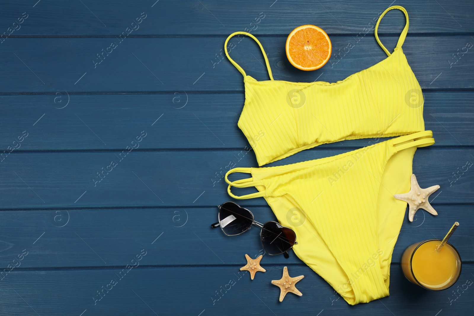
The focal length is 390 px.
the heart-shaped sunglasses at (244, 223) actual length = 14cm
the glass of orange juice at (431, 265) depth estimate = 63cm
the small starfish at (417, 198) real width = 8cm
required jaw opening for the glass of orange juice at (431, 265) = 8cm
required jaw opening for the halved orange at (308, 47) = 8cm
